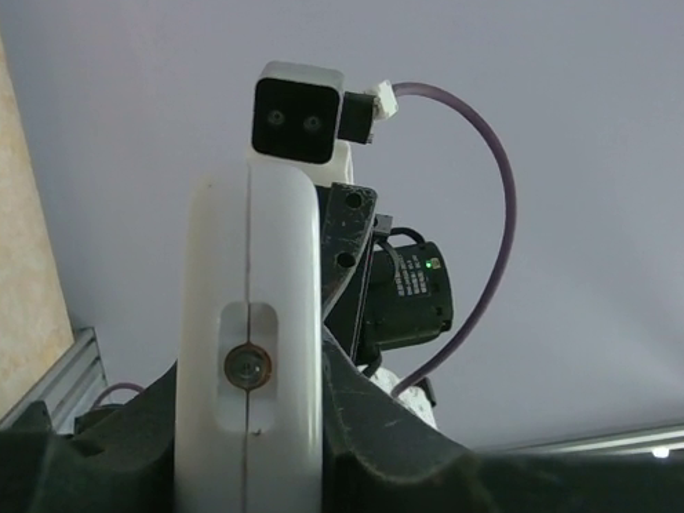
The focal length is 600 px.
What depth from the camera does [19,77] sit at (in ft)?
2.406

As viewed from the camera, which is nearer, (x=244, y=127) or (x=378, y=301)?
(x=378, y=301)

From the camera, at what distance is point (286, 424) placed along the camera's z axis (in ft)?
0.236

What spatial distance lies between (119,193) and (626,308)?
73.4 centimetres

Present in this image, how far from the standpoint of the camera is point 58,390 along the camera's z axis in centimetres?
67.3

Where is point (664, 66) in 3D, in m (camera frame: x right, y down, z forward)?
(0.417, -0.249, 0.834)

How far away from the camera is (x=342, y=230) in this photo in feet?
0.864

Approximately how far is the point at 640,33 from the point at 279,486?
903 mm

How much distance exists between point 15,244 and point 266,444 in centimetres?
66.6

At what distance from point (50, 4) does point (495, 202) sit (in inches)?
25.51

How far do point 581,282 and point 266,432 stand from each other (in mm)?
884

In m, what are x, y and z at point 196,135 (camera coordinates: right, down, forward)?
(-0.196, -0.161, 0.779)

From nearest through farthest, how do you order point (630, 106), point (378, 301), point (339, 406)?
point (339, 406) → point (378, 301) → point (630, 106)

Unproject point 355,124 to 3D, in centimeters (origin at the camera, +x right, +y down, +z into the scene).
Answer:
(0.5, -6.6, 30.2)

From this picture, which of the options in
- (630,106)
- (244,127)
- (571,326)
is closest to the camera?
(244,127)

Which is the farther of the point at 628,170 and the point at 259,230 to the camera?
the point at 628,170

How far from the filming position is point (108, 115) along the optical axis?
2.490ft

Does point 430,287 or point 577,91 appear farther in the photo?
point 577,91

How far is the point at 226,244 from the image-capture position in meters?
0.074

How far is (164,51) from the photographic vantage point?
752mm

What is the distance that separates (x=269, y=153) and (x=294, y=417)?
0.239 metres

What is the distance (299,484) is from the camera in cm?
7.1

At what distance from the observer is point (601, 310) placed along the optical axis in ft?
2.955
